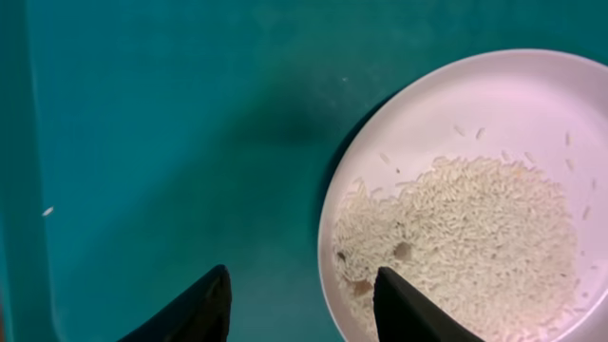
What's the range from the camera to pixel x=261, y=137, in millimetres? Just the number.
168
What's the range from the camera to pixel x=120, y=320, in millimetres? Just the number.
181
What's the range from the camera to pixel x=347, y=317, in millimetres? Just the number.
172
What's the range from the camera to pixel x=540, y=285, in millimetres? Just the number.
179
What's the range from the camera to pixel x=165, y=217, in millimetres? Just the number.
173
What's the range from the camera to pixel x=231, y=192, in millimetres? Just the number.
172
